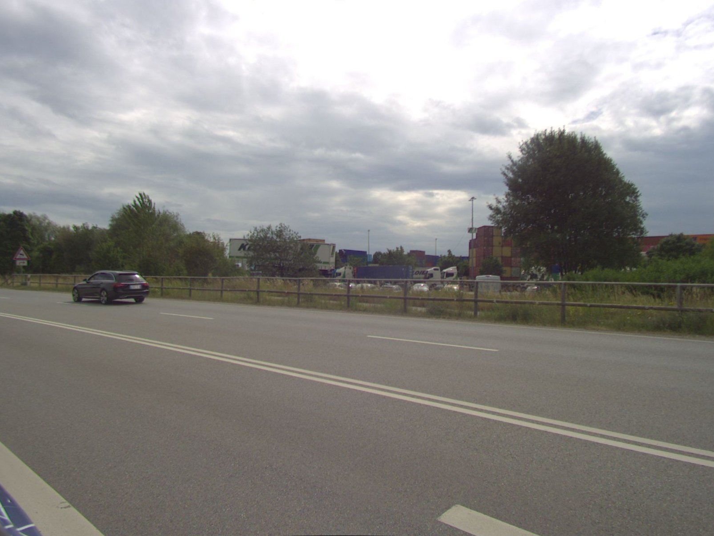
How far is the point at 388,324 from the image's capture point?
12.1m

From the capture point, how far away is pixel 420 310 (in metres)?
16.5

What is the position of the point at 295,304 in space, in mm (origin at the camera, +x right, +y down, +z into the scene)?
(-2603, 1507, 18695)

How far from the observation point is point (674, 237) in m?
54.5

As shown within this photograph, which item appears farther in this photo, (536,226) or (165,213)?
(165,213)

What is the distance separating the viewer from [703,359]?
7380 mm

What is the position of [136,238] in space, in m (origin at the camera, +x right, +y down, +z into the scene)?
(-21.76, -2.85, 43.20)

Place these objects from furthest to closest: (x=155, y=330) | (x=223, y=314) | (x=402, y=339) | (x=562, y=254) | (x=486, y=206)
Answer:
(x=486, y=206)
(x=562, y=254)
(x=223, y=314)
(x=155, y=330)
(x=402, y=339)

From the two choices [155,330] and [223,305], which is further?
[223,305]

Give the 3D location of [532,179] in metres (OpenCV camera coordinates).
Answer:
(13.27, -6.50, 34.25)

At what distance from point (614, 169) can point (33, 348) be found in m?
38.1

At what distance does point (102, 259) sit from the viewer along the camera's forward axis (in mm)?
51026

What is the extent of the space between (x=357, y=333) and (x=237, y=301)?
12.3m

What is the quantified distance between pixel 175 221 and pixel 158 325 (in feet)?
183

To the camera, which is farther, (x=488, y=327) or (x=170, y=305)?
(x=170, y=305)

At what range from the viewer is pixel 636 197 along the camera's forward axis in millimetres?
32926

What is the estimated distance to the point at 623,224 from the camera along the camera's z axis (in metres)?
31.1

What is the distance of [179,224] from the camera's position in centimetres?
6393

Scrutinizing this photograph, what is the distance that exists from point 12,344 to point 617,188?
123ft

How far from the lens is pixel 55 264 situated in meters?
64.7

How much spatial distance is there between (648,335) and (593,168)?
85.4 feet

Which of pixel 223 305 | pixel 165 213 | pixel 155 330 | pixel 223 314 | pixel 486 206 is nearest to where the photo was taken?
pixel 155 330

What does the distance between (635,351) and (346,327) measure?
6334 millimetres
